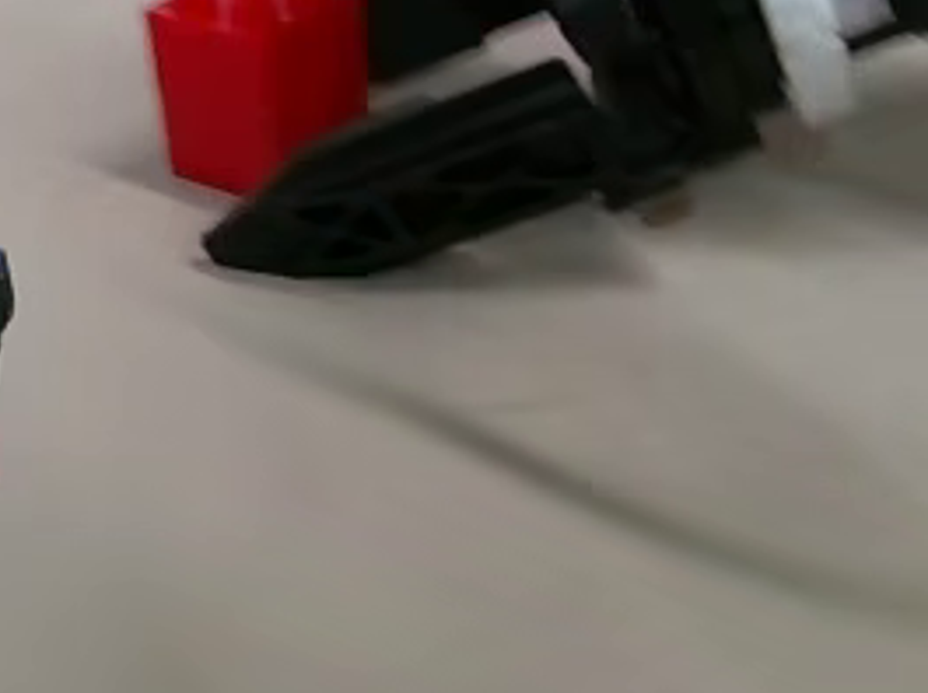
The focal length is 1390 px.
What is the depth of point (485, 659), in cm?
17.2
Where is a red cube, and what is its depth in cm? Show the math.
Pixel: (253, 71)
Opposite edges: (154, 84), (365, 54)
Apparent size = sqrt((365 - 154)^2 + (84 - 54)^2) = 213 px
Physical size: about 4.1 cm
Distance = focal length * physical size / apparent size = 1390 * 4.1 / 213 = 26.8 cm
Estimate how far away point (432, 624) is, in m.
0.177
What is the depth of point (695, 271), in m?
0.241
